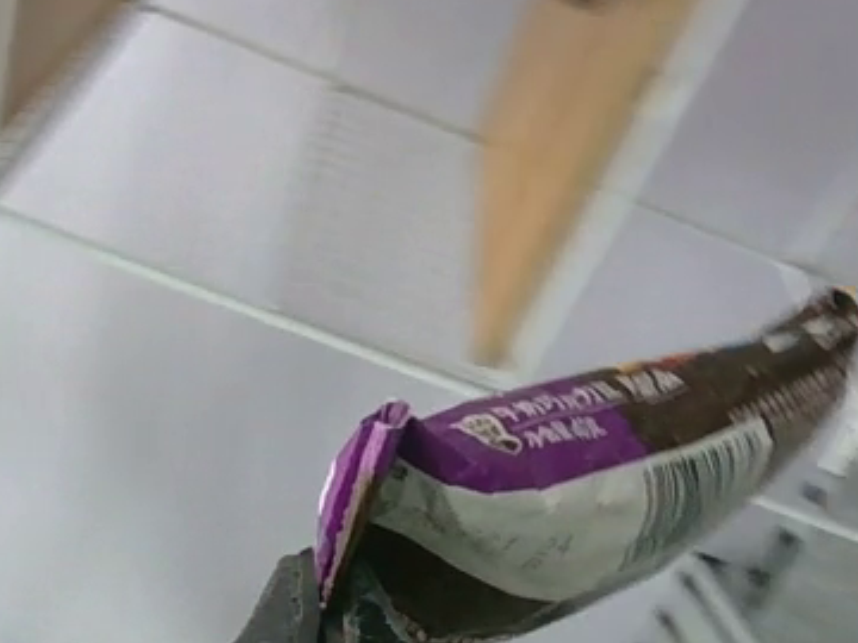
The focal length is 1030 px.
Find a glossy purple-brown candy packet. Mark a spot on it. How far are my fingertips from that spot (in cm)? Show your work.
Where the fingertips would meet: at (324, 577), depth ≈ 15.0 cm
Glossy purple-brown candy packet: at (513, 503), depth ≈ 13.5 cm
Ahead = object depth - fingertip depth = 13.5 - 15.0 = -1.5 cm
Right of the fingertips ≈ 2.5 cm
Down from the fingertips ≈ -1.1 cm
Straight-line distance = √(ahead² + right² + down²) = √((-1.5)² + 2.5² + (-1.1)²) = 3.1 cm
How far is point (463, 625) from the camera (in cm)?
14.4
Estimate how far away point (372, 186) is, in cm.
55.5
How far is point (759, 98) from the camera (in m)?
0.539
